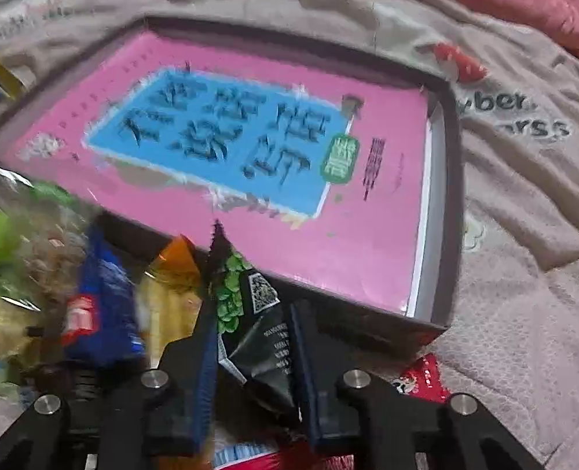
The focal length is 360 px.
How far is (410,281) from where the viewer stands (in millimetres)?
174

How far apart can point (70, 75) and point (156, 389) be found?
0.913 feet

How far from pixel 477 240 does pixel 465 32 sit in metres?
0.314

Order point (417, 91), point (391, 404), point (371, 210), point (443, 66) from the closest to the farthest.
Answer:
point (391, 404)
point (371, 210)
point (417, 91)
point (443, 66)

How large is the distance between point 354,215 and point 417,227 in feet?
0.126

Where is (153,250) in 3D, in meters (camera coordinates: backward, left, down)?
(-0.153, 0.061, 0.007)

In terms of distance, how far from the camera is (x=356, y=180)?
0.694ft

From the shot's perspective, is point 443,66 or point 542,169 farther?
point 443,66

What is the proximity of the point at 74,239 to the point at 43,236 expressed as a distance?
0.014 meters

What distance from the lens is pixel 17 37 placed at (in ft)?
0.933

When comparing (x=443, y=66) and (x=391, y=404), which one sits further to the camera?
(x=443, y=66)

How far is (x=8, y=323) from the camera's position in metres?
0.114

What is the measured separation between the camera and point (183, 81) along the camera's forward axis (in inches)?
10.30

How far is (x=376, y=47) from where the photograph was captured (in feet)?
1.093

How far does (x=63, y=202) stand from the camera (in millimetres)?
122

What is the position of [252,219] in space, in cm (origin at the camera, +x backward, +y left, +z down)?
(-18.6, 2.0, -0.8)

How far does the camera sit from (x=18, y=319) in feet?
0.381

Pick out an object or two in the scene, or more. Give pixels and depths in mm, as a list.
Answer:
- black-green packet (261, 324): 108 mm
